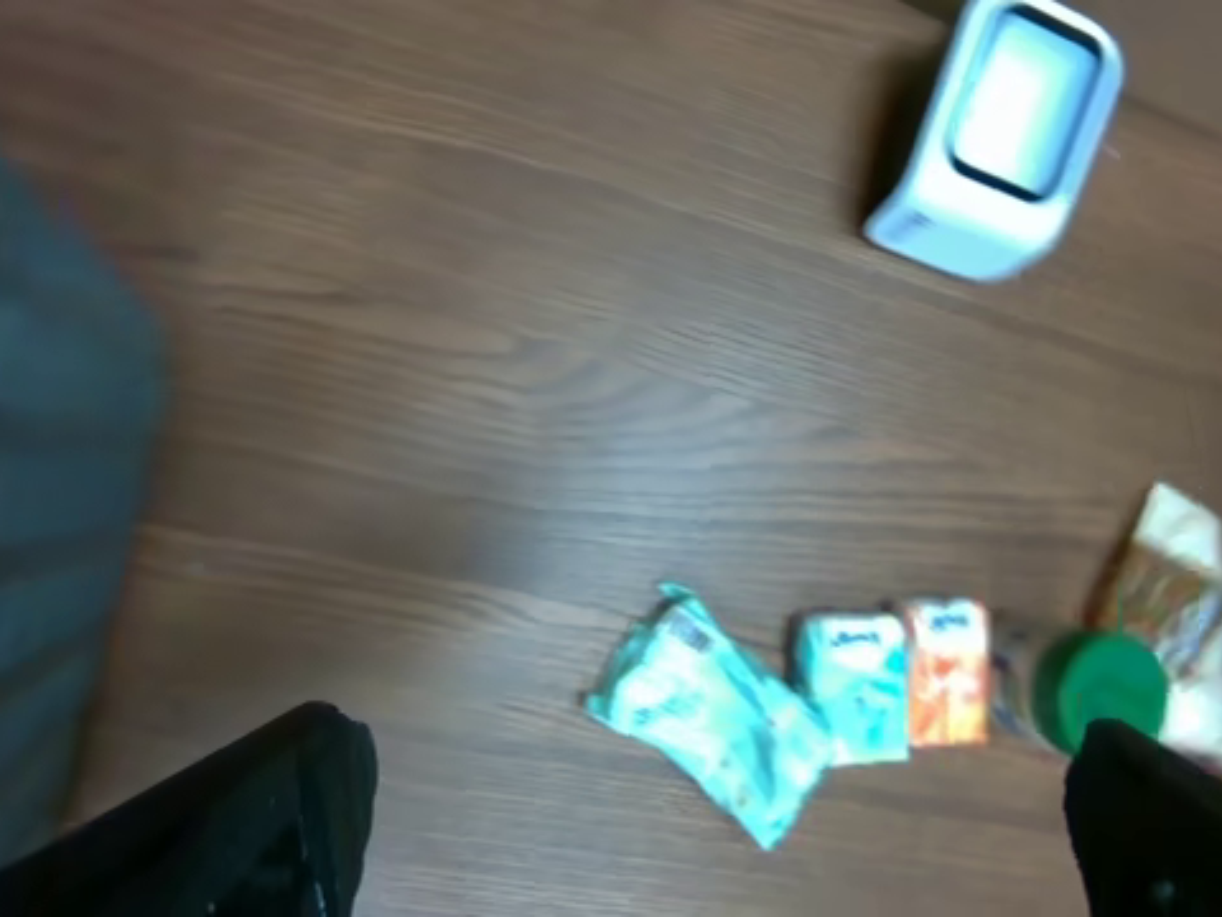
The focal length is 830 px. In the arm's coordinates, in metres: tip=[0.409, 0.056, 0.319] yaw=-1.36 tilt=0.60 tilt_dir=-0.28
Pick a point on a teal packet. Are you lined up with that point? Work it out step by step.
Teal packet: pixel (686, 696)
Spot straight below the gripper: (506, 570)
Error right in the image ~ 0.086 m
Error up in the image ~ -0.061 m
Image right, in the arm's axes = (cos(yaw), sin(yaw)) = (cos(-1.36), sin(-1.36)) = (0.209, -0.978)
Image up, in the arm's axes = (-sin(yaw), cos(yaw)) = (0.978, 0.209)
Move = error right * image right + error up * image up = 0.086 * (0.209, -0.978) + (-0.061) * (0.978, 0.209) = (-0.042, -0.097) m
Goal = tip + move = (0.409, 0.056) + (-0.042, -0.097) = (0.367, -0.041) m
Distance to move = sqrt((-0.042)**2 + (-0.097)**2) = 0.106 m
Lined up (within 0.02 m)? 0.106 >= 0.02, so no
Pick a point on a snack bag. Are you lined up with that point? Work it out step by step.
Snack bag: pixel (945, 620)
Spot straight below the gripper: (506, 570)
Error right in the image ~ 0.228 m
Error up in the image ~ -0.028 m
Image right, in the arm's axes = (cos(yaw), sin(yaw)) = (cos(-1.36), sin(-1.36)) = (0.209, -0.978)
Image up, in the arm's axes = (-sin(yaw), cos(yaw)) = (0.978, 0.209)
Move = error right * image right + error up * image up = 0.228 * (0.209, -0.978) + (-0.028) * (0.978, 0.209) = (0.020, -0.229) m
Goal = tip + move = (0.409, 0.056) + (0.020, -0.229) = (0.429, -0.173) m
Distance to move = sqrt(0.020**2 + (-0.229)**2) = 0.230 m
Lined up (within 0.02 m)? 0.230 >= 0.02, so no
